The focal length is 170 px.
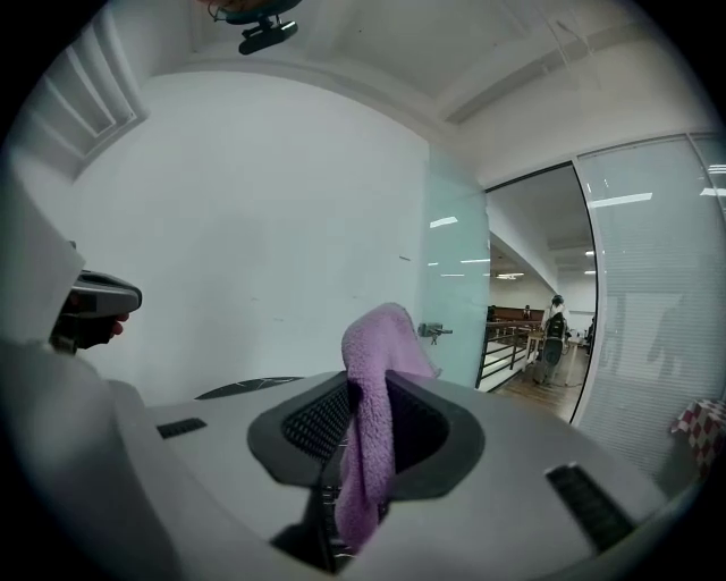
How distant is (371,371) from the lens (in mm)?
96

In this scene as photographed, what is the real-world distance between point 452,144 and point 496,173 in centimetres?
50.3

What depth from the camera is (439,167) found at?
1.147m

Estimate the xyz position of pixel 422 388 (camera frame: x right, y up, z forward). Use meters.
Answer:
(0.029, -0.051, 0.078)

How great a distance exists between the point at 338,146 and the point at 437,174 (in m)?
0.785

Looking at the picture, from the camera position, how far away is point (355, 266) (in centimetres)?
88.6

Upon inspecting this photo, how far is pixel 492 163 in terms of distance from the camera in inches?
46.10

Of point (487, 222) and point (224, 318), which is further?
point (487, 222)

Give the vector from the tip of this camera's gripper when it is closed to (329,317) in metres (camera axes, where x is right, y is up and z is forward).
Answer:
(-0.173, -0.085, 0.721)

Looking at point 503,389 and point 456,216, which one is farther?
point 503,389

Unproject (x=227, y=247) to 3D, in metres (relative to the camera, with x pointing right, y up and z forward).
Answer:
(-0.612, 0.183, 0.626)

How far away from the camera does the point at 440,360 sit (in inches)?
43.69

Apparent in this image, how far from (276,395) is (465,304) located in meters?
1.450

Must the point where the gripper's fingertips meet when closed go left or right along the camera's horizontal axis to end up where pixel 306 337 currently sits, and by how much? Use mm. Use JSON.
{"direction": "left", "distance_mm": 275}

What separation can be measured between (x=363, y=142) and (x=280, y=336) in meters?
1.205

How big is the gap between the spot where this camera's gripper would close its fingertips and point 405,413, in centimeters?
4.2

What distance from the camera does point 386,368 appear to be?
0.104 metres

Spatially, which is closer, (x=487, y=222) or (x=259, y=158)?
(x=259, y=158)

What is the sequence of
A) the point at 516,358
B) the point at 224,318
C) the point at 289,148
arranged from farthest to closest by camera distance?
1. the point at 516,358
2. the point at 289,148
3. the point at 224,318

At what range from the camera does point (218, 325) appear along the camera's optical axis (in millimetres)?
609

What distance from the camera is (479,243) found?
1.319 metres

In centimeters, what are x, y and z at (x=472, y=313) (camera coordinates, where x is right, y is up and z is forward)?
(88.2, -20.3, 128.0)

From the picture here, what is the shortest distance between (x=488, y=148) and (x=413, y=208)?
47.86 inches

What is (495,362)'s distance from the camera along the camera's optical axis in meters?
2.193

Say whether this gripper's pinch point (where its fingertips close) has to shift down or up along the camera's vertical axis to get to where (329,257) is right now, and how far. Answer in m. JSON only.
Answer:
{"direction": "up", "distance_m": 0.213}

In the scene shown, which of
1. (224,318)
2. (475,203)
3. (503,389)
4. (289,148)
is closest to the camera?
(224,318)

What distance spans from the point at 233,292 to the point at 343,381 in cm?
79.5
